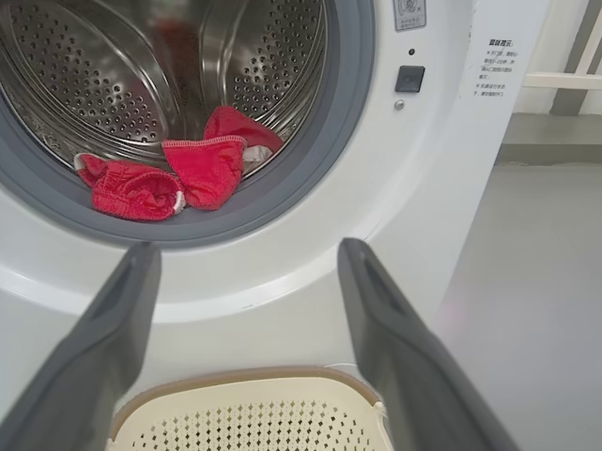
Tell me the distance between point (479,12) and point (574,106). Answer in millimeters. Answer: 1543 mm.
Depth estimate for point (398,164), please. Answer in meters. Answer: 0.425 m.
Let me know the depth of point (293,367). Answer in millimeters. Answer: 535 mm.
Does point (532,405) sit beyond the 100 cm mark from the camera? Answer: No.
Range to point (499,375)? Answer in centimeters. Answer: 74.3 cm.
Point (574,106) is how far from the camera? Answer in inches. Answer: 64.4 in.
